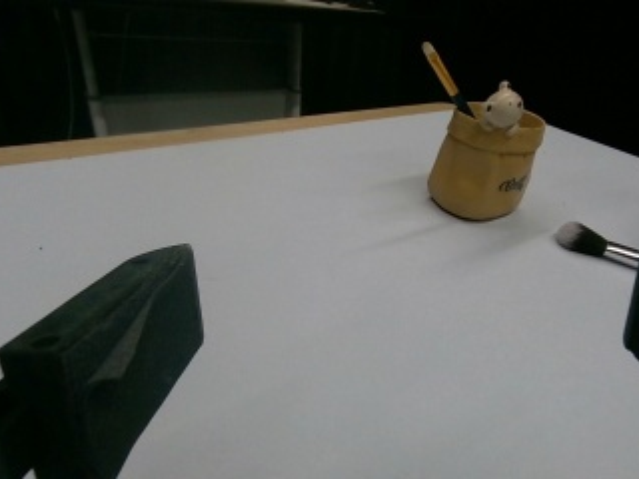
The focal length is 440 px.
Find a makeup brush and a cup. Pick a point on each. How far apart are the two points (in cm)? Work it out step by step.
Makeup brush: pixel (576, 236), depth ≈ 32.5 cm
Cup: pixel (480, 178), depth ≈ 33.0 cm
Difference across the image ≈ 8.4 cm
Depth difference = 33.0 - 32.5 = 0.5 cm
Distance = sqrt(difference across the image^2 + depth difference^2) = sqrt(8.4^2 + 0.5^2) = 8.4 cm
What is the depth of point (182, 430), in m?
0.171
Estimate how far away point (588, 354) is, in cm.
23.8
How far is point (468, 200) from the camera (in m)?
0.339
